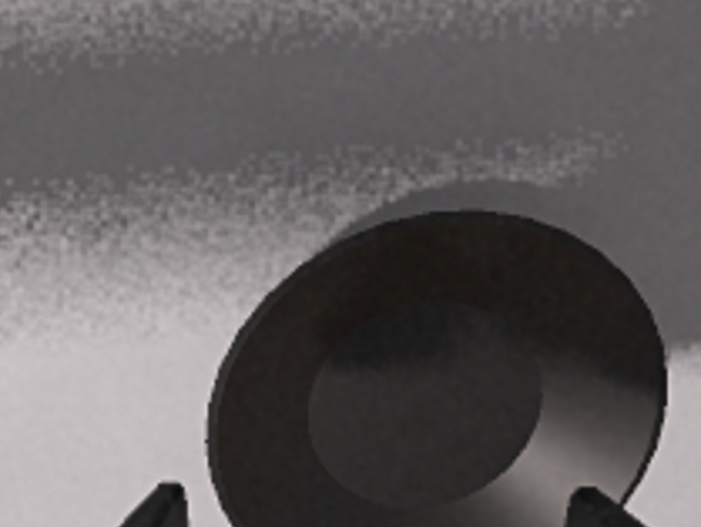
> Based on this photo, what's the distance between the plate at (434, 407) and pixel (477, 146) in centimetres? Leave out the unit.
8.2
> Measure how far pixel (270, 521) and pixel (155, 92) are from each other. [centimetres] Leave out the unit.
13.2
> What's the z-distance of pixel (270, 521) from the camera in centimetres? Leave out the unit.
19.4
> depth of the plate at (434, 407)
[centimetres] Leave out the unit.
20.6
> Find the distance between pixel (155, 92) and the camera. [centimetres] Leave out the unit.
17.4
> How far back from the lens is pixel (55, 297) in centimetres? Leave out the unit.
18.5
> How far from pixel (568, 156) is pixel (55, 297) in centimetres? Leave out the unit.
15.5
